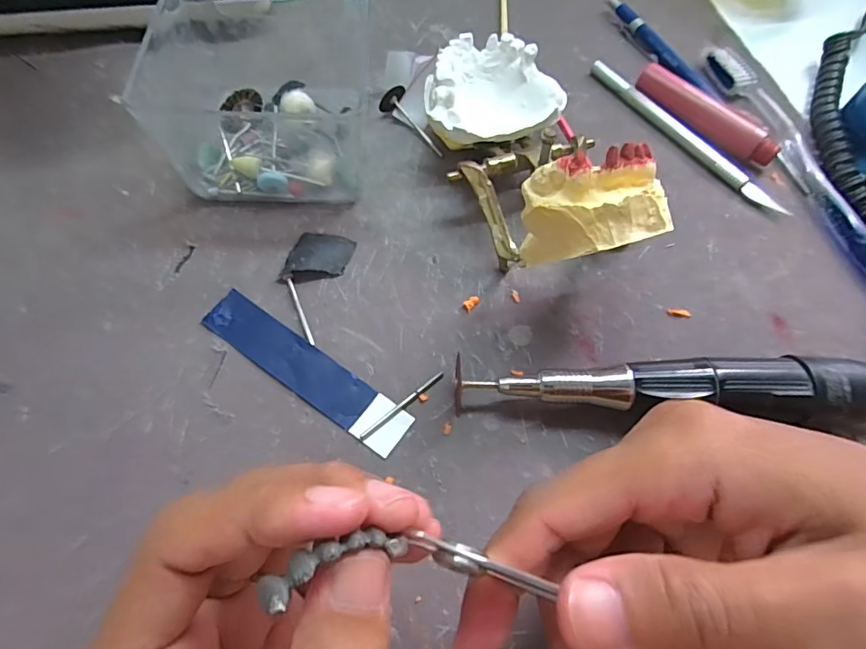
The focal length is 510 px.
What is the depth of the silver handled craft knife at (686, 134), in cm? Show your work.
Opposite edges: (592, 64), (786, 215)
Real size parallel to the image plane ≈ 14.1 cm
Size in the image = √((786 − 592)² + (215 − 64)²) = 246 px
Distance = focal length × real size / size in the image = 510 × 14.1 / 246 = 29.2 cm
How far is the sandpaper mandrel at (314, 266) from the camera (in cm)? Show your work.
Opposite edges: (351, 239), (307, 341)
Real size parallel to the image plane ≈ 5.2 cm
Size in the image = √((351 − 307)² + (341 − 239)²) = 111 px
Distance = focal length × real size / size in the image = 510 × 5.2 / 111 = 23.9 cm
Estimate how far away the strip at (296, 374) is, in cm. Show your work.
Opposite edges: (216, 304), (400, 440)
Real size parallel to the image plane ≈ 9.8 cm
Size in the image = √((400 − 216)² + (440 − 304)²) = 229 px
Distance = focal length × real size / size in the image = 510 × 9.8 / 229 = 21.8 cm
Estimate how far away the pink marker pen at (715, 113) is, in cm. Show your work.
Opposite edges: (640, 72), (773, 160)
Real size parallel to the image plane ≈ 9.1 cm
Size in the image = √((773 − 640)² + (160 − 72)²) = 159 px
Distance = focal length × real size / size in the image = 510 × 9.1 / 159 = 29.2 cm
